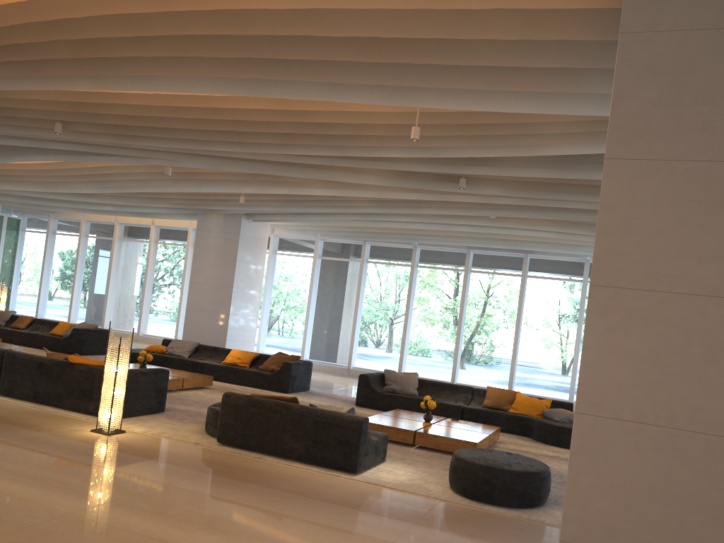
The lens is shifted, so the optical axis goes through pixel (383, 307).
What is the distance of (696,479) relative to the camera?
285cm

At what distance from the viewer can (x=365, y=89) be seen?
5.69 metres

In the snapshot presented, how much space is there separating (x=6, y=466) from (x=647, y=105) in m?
5.38

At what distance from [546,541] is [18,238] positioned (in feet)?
68.1

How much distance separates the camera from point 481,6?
14.5 ft

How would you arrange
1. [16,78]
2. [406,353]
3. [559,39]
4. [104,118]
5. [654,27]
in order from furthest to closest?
[406,353] > [104,118] > [16,78] > [559,39] > [654,27]

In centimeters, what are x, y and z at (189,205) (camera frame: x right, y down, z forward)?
(-435, -229, 1403)

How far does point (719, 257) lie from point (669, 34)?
1.10 m

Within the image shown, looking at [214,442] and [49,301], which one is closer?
[214,442]

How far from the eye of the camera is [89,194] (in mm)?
15005

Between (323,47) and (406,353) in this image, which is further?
(406,353)

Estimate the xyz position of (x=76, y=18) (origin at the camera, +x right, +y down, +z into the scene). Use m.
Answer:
(-2.77, -2.62, 5.66)

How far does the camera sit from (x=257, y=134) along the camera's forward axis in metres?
7.86

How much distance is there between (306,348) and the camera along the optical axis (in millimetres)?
16683

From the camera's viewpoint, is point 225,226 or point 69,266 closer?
point 225,226

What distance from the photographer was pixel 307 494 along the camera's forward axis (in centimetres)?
541

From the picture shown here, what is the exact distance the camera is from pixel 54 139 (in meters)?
9.32

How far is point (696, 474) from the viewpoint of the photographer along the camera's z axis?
2850 millimetres

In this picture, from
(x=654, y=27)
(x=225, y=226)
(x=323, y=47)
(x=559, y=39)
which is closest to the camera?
(x=654, y=27)

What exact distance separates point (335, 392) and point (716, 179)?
10.3 metres

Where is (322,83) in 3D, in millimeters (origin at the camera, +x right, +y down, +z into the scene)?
(-560, -2055, 5755)

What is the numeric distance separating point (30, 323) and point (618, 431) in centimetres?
1479

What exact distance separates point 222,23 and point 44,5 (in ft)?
5.76
